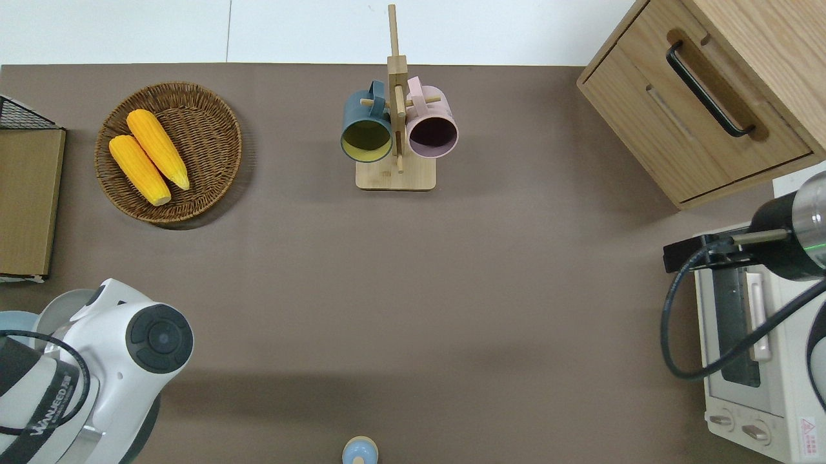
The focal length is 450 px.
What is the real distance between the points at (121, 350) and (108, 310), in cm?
7.2
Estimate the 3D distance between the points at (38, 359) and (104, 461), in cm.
10.9
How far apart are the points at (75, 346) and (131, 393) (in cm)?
10.0
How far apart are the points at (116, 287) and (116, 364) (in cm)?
17.8
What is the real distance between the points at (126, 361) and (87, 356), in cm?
5.9
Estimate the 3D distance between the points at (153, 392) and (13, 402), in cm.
10.2
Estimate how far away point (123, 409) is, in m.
0.41
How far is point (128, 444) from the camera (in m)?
0.42
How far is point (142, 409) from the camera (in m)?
0.43
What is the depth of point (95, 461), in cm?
40.0
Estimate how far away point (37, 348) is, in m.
0.53
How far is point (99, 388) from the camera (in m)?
0.42
